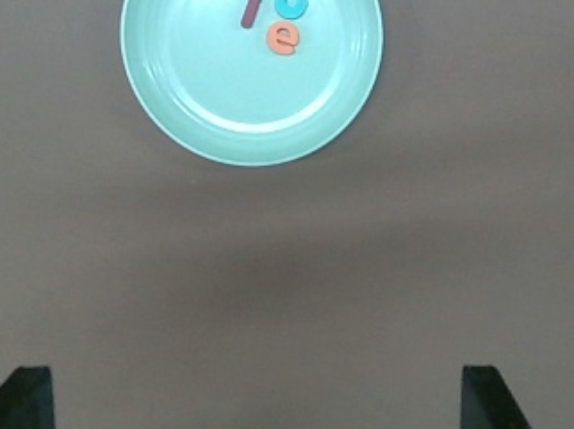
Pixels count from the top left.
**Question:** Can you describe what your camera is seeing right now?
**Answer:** I see a pale turquoise plate with a few small colourful pieces on it, including an orange letter e, on a plain grey-brown surface, with dark gripper tips at the bottom corners.

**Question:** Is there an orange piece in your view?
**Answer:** Yes, there is.

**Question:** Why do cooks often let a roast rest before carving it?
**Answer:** Resting lets the meat hold on to more of its juices when it is cut.

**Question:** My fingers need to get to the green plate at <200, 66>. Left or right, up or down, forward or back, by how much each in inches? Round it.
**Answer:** 3 to the left, 3 up, 15 forward

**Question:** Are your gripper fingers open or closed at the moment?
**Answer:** My gripper fingers are open.

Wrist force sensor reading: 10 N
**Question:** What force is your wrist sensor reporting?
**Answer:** My wrist sensor is reporting 10 N.

